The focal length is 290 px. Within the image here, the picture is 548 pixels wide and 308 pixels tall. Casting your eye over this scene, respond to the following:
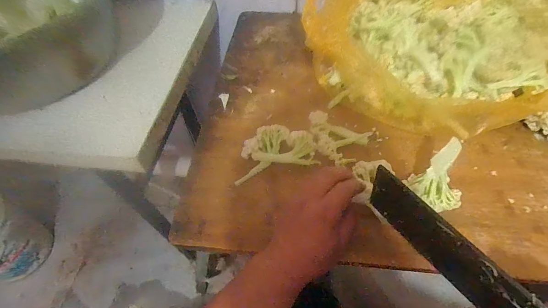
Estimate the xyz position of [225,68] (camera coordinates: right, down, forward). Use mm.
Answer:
(-95, -168, 575)

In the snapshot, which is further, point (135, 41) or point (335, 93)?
point (135, 41)

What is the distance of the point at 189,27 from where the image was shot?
760mm

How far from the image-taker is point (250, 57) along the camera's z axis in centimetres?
60.3

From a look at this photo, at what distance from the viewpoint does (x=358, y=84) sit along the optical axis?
1.598ft

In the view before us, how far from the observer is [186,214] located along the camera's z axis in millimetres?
411

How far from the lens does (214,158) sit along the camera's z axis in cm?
46.0

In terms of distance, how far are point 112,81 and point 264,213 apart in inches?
18.18

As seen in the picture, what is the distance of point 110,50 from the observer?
24.10 inches

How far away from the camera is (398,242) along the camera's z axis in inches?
14.63

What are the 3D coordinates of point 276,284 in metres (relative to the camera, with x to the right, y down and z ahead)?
(0.003, 0.154, 0.347)

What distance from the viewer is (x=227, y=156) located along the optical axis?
18.13 inches

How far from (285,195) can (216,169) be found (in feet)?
0.379

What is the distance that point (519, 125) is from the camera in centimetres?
48.0

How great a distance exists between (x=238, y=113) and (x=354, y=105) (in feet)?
0.646

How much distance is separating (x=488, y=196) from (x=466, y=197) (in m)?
0.034

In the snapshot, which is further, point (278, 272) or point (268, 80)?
point (268, 80)

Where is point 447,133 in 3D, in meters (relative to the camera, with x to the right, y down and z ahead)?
(0.253, -0.030, 0.428)

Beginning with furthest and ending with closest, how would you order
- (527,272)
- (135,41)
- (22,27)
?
(135,41) > (22,27) > (527,272)

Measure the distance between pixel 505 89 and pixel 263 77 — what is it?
398 mm

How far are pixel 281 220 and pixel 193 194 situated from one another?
13.7cm

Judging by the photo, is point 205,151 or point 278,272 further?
point 205,151

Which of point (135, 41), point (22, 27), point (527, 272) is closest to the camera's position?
point (527, 272)
